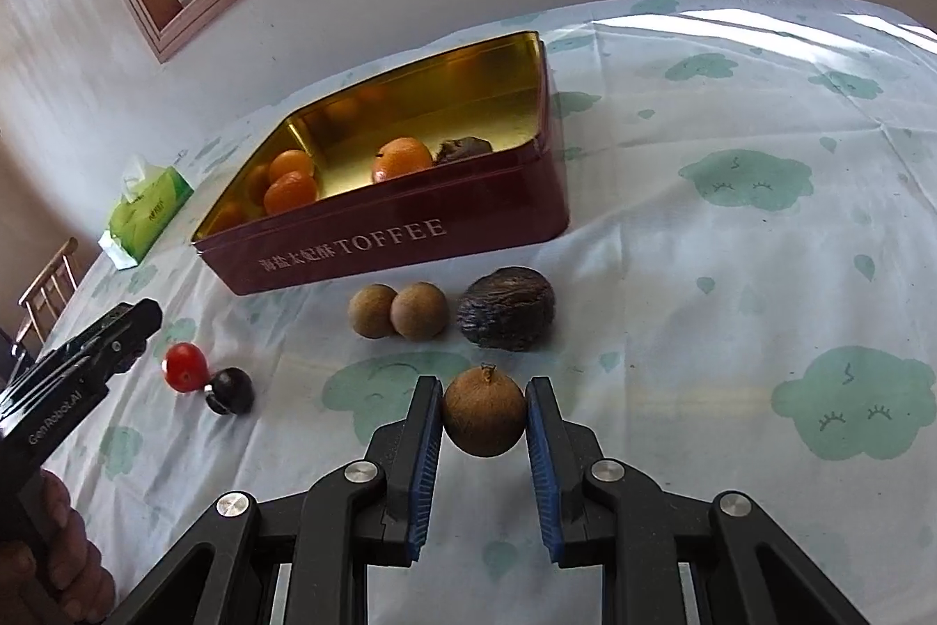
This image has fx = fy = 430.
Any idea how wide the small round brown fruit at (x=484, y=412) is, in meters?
Best guess: 0.024 m.

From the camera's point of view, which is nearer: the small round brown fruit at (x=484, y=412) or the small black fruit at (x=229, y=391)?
The small round brown fruit is closer.

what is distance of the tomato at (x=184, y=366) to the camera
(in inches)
It's about 8.0 in away.

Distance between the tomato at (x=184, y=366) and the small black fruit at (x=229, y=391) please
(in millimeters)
It comes to 54 mm.

